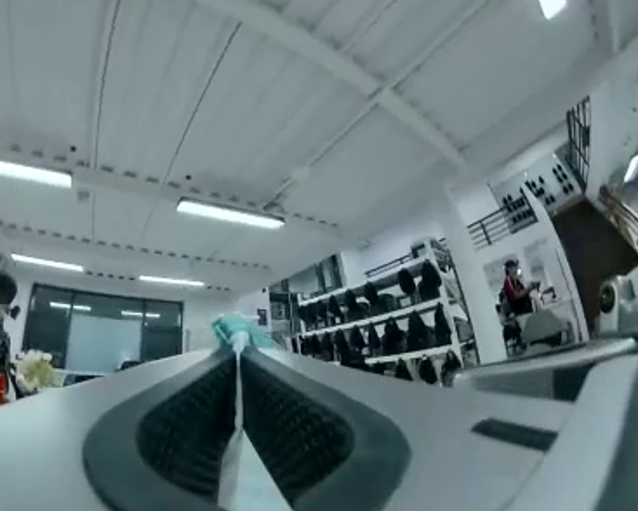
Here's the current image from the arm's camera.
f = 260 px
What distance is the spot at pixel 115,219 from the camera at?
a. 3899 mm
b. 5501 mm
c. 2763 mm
c. 2763 mm
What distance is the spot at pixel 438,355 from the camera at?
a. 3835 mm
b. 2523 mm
b. 2523 mm
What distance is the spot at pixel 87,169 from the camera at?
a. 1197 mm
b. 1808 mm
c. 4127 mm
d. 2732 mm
b. 1808 mm
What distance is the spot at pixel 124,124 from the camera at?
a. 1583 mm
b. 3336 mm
a. 1583 mm
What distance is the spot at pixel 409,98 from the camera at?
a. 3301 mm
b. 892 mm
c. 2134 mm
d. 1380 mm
c. 2134 mm
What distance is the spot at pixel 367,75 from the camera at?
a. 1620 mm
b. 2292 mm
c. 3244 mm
a. 1620 mm
